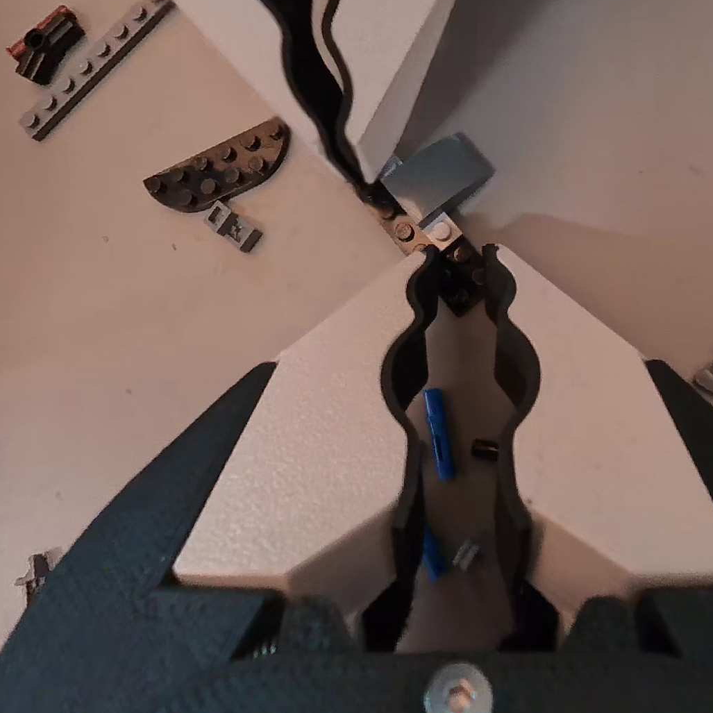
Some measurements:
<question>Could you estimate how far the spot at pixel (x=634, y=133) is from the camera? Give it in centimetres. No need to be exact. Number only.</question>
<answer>14</answer>
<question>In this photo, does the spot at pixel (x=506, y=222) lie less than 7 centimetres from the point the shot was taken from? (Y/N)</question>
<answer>N</answer>
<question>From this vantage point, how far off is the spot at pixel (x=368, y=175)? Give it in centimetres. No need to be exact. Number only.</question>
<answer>14</answer>
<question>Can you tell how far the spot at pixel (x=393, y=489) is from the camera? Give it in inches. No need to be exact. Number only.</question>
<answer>3</answer>
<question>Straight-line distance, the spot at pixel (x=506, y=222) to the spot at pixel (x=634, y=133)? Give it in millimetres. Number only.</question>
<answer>43</answer>
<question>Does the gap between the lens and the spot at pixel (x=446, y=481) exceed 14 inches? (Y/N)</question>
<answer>N</answer>
